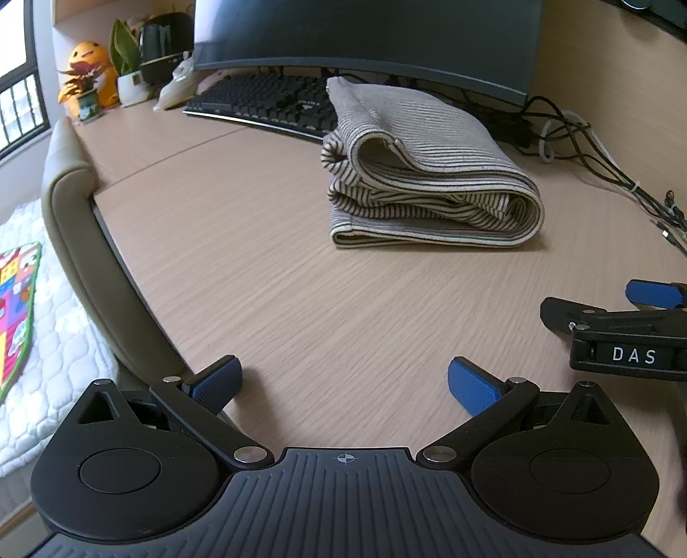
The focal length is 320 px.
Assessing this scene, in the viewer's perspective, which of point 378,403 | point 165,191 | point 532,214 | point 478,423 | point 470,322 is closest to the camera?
point 478,423

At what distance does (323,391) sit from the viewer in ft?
0.520

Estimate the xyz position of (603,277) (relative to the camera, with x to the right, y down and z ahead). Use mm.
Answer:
(227, -11, 219)

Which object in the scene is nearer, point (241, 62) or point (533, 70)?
point (533, 70)

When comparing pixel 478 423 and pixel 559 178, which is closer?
pixel 478 423

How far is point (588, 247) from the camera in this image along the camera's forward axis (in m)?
0.248

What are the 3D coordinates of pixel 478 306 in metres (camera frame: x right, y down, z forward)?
(0.087, 0.010, 0.197)

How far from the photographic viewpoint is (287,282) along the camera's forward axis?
0.211 m

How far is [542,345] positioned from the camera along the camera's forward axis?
17.4 cm

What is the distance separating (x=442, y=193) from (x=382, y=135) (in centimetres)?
5.7

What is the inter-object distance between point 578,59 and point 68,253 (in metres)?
0.817

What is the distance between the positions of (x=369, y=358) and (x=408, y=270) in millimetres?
75

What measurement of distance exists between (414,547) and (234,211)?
0.916ft

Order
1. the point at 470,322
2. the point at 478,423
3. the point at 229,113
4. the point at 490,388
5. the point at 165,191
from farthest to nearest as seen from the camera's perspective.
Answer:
1. the point at 229,113
2. the point at 165,191
3. the point at 470,322
4. the point at 490,388
5. the point at 478,423

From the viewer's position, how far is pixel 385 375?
16.5 cm

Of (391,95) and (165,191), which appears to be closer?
(391,95)

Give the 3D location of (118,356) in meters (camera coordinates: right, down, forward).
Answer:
(-0.422, 0.124, 0.508)

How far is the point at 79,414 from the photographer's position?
6.4 cm

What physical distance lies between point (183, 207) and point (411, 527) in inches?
12.43

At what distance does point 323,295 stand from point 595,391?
0.520 ft

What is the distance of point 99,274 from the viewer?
0.396 m

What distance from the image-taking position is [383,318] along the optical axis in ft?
0.627

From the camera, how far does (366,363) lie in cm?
16.9
